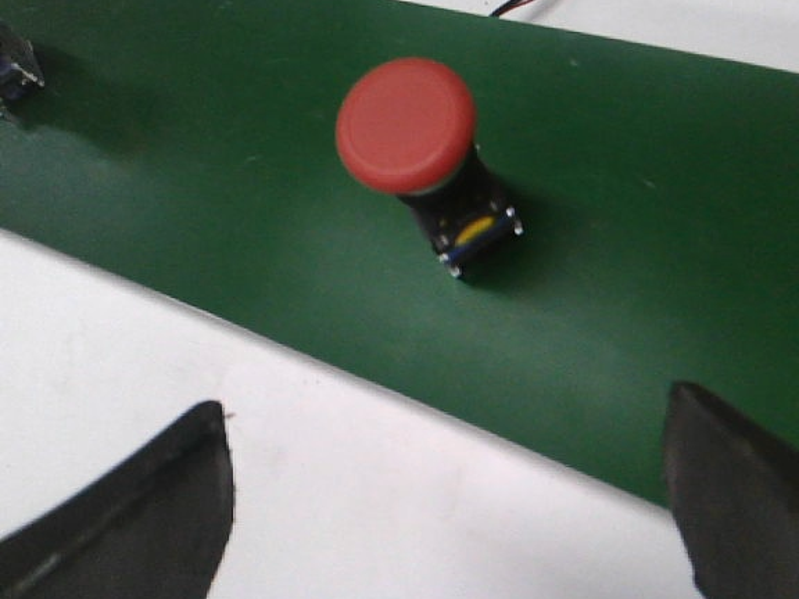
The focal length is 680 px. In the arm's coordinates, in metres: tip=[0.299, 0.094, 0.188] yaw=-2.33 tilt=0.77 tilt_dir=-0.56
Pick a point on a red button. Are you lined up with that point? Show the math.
Red button: pixel (405, 125)
Where the gripper would land, going straight down: (541, 499)
Offset right in the picture ≈ -0.016 m
Offset up in the picture ≈ 0.083 m
Picture right, in the arm's axes = (cos(yaw), sin(yaw)) = (cos(-2.33), sin(-2.33)) = (-0.688, -0.725)
Picture up, in the arm's axes = (-sin(yaw), cos(yaw)) = (0.725, -0.688)
Move = offset right × picture right + offset up × picture up = -0.016 × (-0.688, -0.725) + 0.083 × (0.725, -0.688) = (0.071, -0.046) m
New position = tip + move = (0.299, 0.094) + (0.071, -0.046) = (0.370, 0.048) m
Distance to move = √(0.071² + (-0.046)²) = 0.085 m
Lined up (within 0.02 m)? 0.085 ≥ 0.02, so no
